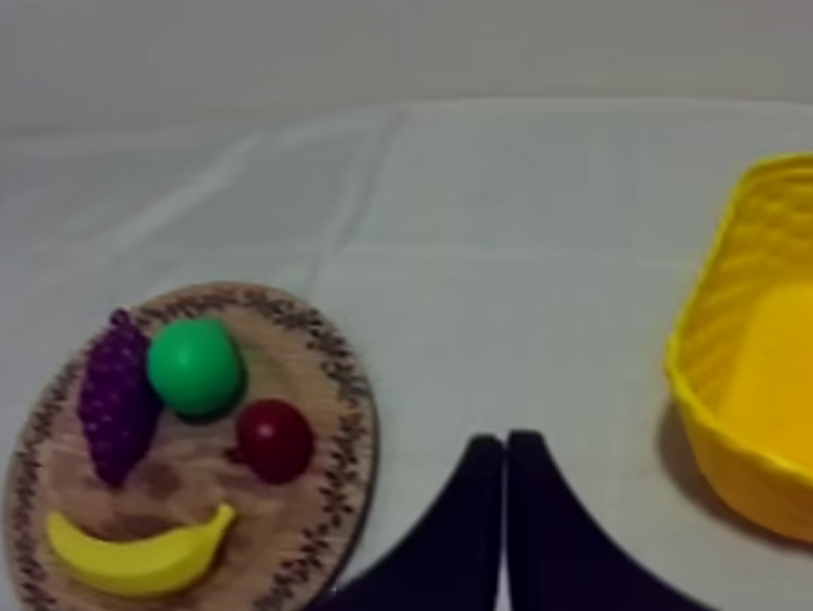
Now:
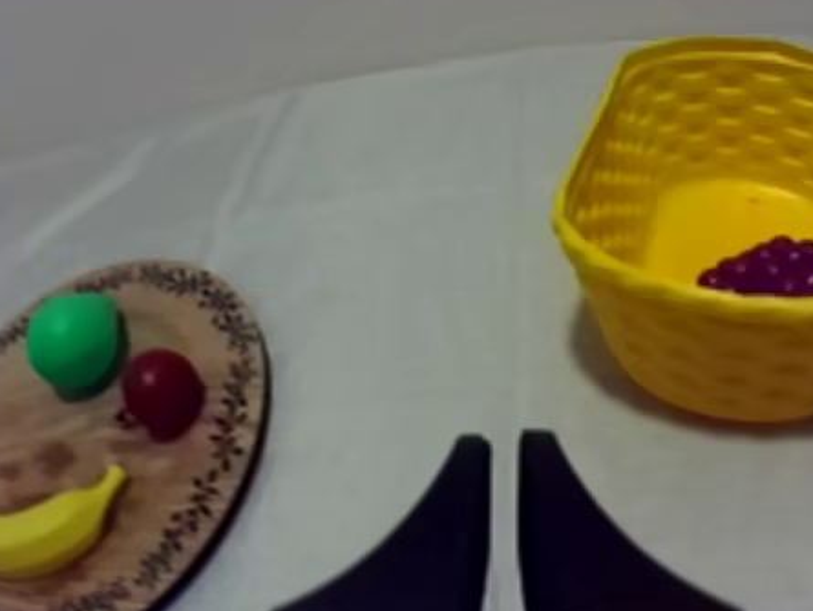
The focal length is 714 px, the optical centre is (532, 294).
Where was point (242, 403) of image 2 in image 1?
[351, 460]
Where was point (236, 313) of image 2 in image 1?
[346, 363]
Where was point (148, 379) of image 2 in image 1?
[265, 432]
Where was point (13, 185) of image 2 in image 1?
[109, 165]
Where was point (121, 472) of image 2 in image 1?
[231, 511]
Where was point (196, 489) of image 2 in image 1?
[306, 540]
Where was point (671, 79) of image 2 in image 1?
[786, 191]
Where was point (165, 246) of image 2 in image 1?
[270, 268]
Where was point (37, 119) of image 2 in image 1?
[135, 98]
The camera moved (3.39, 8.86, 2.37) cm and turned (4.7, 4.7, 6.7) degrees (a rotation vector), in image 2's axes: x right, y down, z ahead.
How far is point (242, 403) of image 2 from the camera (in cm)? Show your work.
In image 1: (351, 460)
Lens distortion: too large to triangulate
Depth by eye ≈ 37.7 cm
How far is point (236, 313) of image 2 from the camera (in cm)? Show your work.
In image 1: (346, 363)
Lens distortion: too large to triangulate
Depth by eye ≈ 42.8 cm
